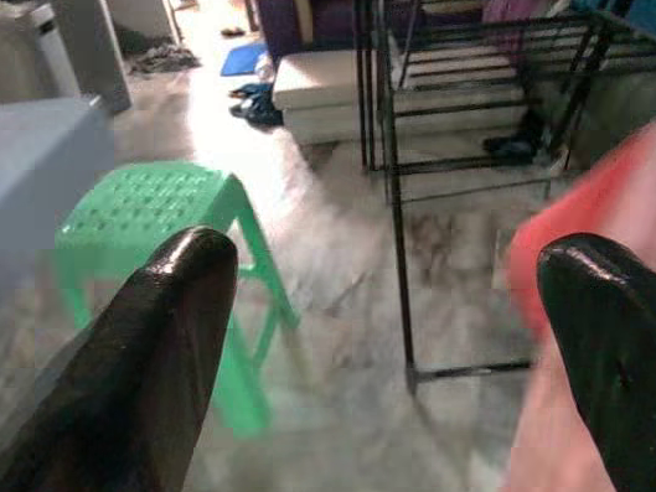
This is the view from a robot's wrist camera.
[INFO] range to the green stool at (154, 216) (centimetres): 76.1
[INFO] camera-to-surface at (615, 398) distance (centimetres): 7.4
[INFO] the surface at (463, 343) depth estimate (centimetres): 99.2
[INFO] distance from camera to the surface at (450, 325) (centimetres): 103.2
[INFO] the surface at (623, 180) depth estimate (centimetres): 29.1
